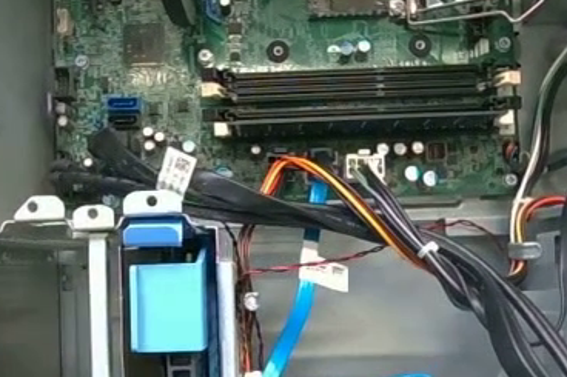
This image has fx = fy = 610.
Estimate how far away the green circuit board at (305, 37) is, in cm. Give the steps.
True span ~ 24.2 cm
Edges: (56, 37), (513, 37)
Span in pixels = 513 - 56 = 457 px
Distance from the camera = focal length * true span / span in pixels = 610 * 24.2 / 457 = 32.3 cm
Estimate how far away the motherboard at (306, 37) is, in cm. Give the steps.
True span ~ 24.4 cm
Edges: (54, 37), (515, 37)
Span in pixels = 515 - 54 = 461 px
Distance from the camera = focal length * true span / span in pixels = 610 * 24.4 / 461 = 32.3 cm
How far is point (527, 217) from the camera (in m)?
0.296
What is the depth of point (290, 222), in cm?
26.5
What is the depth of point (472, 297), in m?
0.255
